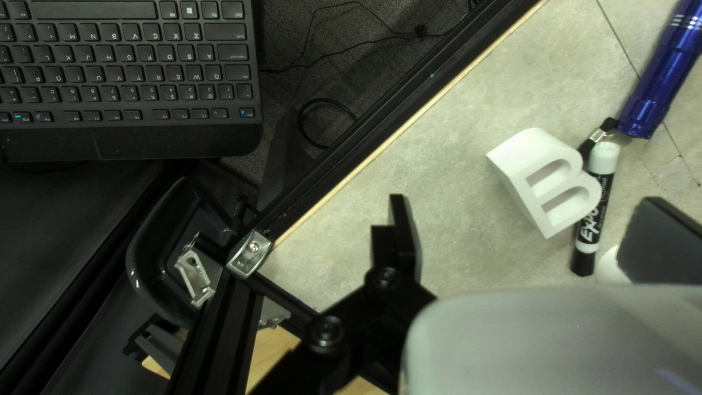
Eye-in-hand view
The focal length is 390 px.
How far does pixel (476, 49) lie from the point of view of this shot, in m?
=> 0.254m
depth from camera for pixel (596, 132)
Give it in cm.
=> 28.4cm
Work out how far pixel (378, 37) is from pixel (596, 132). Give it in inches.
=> 38.4in
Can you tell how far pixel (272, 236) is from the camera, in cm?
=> 31.0cm
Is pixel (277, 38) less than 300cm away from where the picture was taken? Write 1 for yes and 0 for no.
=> 1
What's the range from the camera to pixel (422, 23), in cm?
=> 115.3cm
